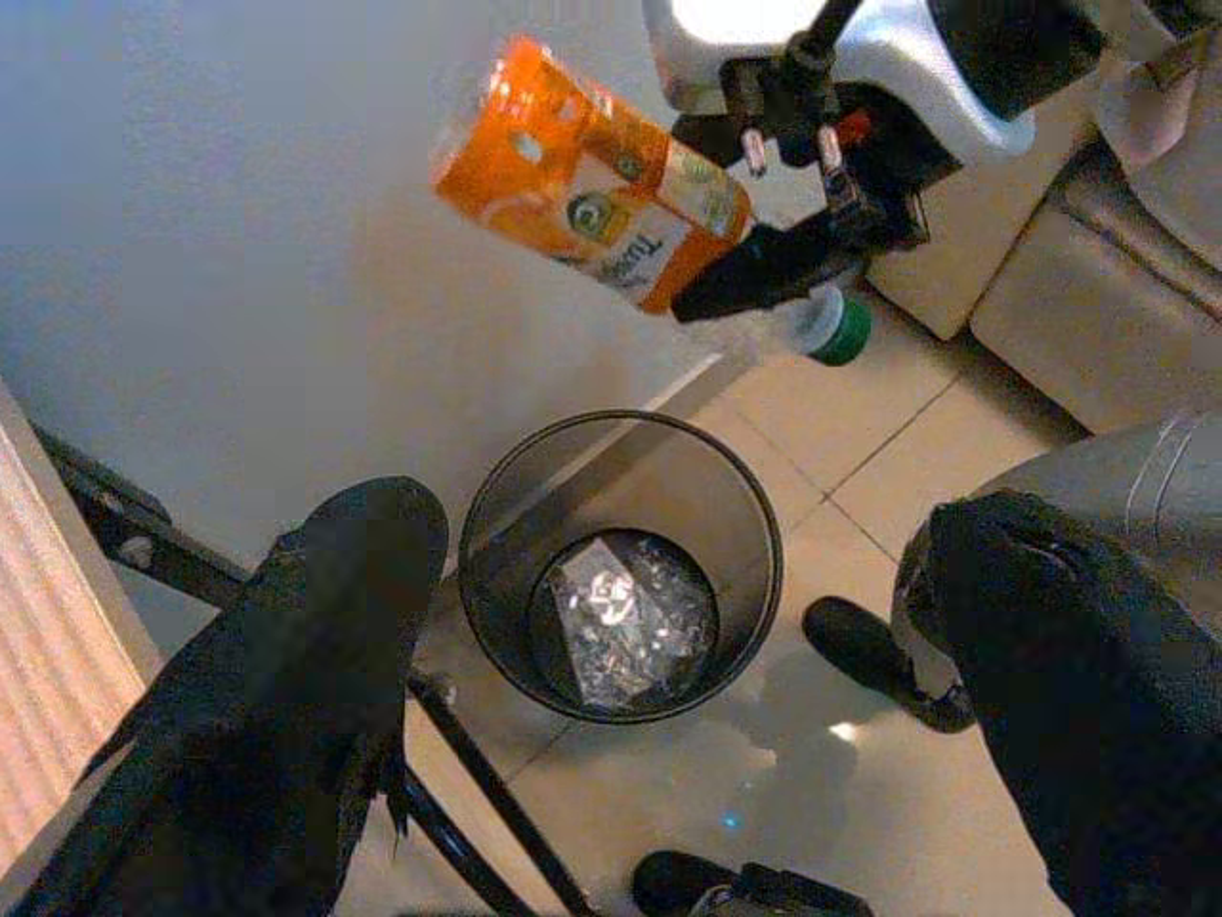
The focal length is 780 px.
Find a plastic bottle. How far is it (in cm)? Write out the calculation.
Position in the image: (554, 167)
Endpoints: (476, 111), (704, 267)
Apparent size = √((704 - 476)² + (267 - 111)²) = 276 px
Actual size ≈ 8.6 cm
Distance from the camera = focal length · actual size / apparent size = 780 · 8.6 / 276 = 24.3 cm
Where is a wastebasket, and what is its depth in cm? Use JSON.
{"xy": [600, 476], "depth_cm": 78.5}
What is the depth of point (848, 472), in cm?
89.1
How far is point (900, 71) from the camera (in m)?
0.168
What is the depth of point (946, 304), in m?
0.902
